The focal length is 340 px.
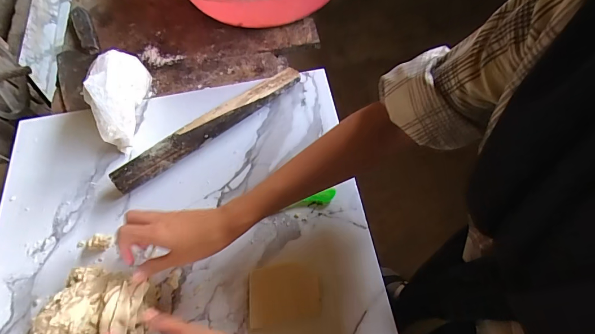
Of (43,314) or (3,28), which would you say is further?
(3,28)

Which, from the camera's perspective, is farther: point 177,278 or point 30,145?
point 30,145

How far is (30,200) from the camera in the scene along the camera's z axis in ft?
1.573

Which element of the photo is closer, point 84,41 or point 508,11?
point 508,11

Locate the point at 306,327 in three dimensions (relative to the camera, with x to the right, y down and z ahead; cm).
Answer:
(1.0, 18.5, 39.3)

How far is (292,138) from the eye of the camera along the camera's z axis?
511 mm

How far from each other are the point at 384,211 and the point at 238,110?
3.262ft

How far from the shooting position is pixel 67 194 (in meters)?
0.484

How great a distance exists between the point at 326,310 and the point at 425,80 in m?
0.276

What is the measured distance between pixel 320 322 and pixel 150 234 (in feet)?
0.705

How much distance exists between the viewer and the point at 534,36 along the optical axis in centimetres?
22.3

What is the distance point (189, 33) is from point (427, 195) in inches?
42.66

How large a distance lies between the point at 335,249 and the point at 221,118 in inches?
9.41

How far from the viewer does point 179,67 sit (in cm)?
59.4

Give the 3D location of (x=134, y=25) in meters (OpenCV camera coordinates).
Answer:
(-0.316, -0.275, 0.660)

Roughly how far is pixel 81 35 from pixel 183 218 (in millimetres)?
470

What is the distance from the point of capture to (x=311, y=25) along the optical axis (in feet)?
2.072

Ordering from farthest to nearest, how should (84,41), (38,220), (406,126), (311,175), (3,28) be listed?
1. (3,28)
2. (84,41)
3. (38,220)
4. (311,175)
5. (406,126)

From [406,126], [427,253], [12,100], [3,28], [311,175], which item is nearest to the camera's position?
[406,126]

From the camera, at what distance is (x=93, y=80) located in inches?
16.59

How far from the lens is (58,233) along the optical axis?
0.458 m

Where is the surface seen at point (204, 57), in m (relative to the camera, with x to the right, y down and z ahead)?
(-0.165, -0.192, 0.601)

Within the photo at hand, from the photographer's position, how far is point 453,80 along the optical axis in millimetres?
283
